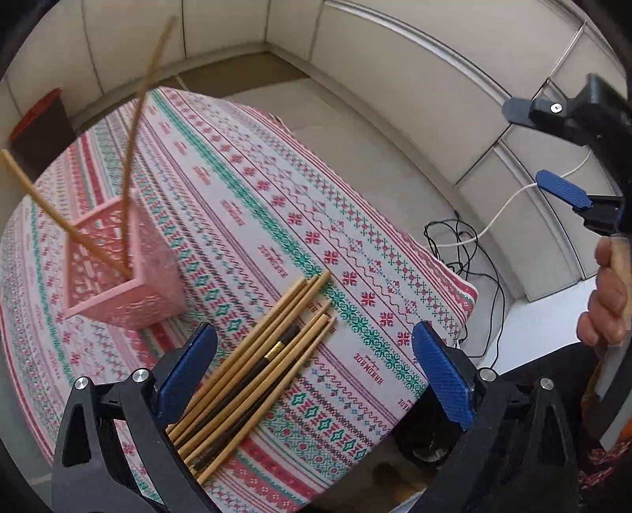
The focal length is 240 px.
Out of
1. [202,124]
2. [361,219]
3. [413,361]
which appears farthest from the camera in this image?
[202,124]

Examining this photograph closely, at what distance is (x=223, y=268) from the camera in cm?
22.6

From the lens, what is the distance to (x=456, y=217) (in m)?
0.67

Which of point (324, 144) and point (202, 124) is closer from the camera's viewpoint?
point (202, 124)

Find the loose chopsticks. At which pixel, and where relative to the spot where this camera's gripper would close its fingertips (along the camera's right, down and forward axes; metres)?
(257,355), offset (-0.052, 0.052, 0.068)

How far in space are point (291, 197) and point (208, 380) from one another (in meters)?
0.21

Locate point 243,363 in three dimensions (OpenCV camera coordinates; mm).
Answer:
(-64, 93, 194)

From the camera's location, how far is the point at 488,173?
476mm

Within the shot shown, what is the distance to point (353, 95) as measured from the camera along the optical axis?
72.7cm

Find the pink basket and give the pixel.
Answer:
[119,272]

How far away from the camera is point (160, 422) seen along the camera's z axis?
0.05 m

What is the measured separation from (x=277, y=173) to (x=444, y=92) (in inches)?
20.39

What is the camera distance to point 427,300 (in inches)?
9.87

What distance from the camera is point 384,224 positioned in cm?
27.8

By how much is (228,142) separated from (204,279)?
0.627 feet

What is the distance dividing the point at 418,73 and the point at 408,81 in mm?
44

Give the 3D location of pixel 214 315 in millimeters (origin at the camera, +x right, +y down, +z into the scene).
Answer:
(-94, 53, 208)

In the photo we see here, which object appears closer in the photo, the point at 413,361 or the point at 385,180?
the point at 413,361

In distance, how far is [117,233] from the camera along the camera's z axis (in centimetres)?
15.0
